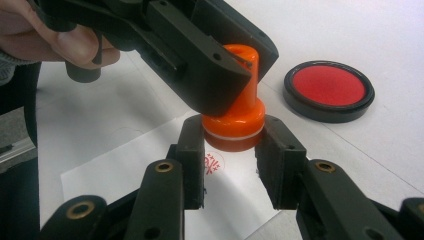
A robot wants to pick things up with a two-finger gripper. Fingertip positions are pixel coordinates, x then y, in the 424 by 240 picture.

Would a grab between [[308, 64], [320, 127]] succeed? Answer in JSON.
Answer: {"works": true}

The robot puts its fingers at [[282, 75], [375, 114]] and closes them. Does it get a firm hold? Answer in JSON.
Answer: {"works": true}

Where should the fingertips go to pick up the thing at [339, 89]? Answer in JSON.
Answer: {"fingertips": [[273, 79], [385, 108]]}

